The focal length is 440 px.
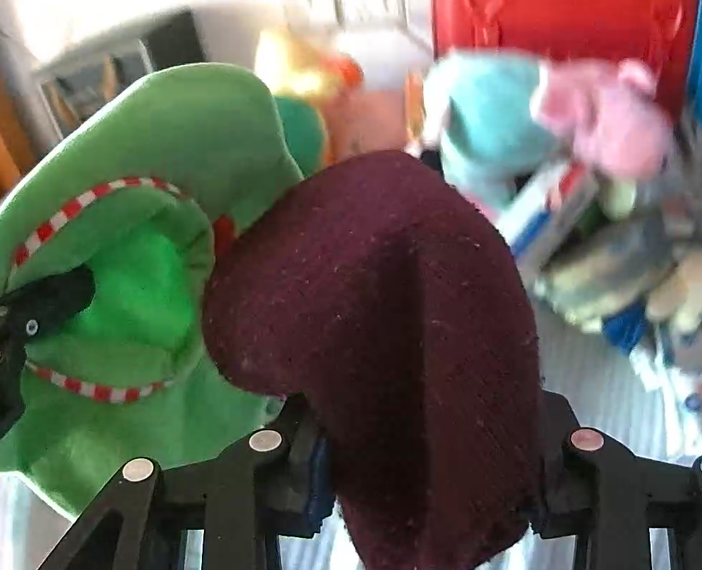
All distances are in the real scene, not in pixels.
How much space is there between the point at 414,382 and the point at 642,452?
201mm

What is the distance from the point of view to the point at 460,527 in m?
0.066

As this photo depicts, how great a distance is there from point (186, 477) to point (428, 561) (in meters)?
0.047

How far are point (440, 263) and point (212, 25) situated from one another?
0.630 meters

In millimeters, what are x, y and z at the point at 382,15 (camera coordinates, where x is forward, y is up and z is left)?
(495, 349, -29)

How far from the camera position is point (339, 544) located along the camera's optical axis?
0.666 ft

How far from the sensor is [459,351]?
0.072m

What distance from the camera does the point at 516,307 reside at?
0.077 metres

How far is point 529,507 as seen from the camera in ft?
0.216

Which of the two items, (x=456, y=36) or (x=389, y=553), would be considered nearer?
(x=389, y=553)

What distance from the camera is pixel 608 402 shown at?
0.716 ft

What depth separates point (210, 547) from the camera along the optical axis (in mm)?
55

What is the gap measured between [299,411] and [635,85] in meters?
0.280

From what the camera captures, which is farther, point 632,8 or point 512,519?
point 632,8

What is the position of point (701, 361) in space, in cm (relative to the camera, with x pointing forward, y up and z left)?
(19.2, -5.1, -19.8)

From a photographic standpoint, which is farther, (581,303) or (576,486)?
(581,303)

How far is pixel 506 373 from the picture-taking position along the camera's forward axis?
72 mm

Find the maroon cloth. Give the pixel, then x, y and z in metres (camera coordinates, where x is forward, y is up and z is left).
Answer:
(392, 295), at (0.081, -0.002, -0.008)
